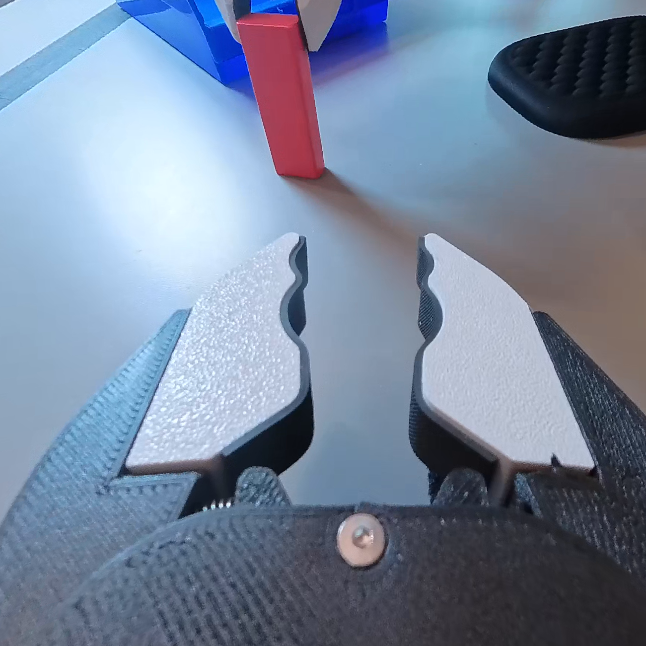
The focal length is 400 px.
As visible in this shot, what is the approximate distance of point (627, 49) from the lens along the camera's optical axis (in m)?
0.26

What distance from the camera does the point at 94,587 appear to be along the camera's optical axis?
0.175 ft

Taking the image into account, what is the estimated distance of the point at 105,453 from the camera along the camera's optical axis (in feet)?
0.23

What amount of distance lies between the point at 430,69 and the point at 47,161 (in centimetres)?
30.3

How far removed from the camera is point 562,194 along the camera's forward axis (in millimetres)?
215

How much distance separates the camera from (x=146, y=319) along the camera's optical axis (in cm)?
20.8

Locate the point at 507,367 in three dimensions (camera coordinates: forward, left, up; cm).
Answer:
(7.8, -3.7, -0.8)

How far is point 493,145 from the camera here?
0.25 metres

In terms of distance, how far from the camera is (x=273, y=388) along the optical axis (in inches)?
3.08

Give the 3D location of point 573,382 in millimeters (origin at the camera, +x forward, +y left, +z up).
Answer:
(74, -48, -11)

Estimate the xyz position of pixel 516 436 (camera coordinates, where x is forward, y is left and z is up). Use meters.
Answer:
(0.067, -0.033, -0.018)

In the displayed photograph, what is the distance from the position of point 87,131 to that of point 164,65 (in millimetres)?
108

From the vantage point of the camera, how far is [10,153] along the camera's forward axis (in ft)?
0.99

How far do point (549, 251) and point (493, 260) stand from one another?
1.21 inches

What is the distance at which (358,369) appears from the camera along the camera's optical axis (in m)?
0.18
